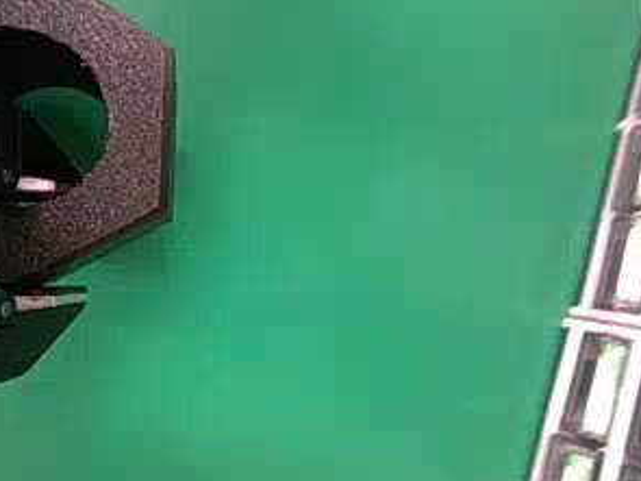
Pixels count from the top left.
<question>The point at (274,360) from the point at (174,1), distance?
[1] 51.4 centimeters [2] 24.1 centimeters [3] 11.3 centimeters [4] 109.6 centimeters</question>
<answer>2</answer>
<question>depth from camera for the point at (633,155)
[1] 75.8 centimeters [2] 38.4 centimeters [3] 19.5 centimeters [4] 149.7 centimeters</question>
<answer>2</answer>
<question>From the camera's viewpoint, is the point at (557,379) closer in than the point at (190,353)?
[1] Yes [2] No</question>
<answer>2</answer>
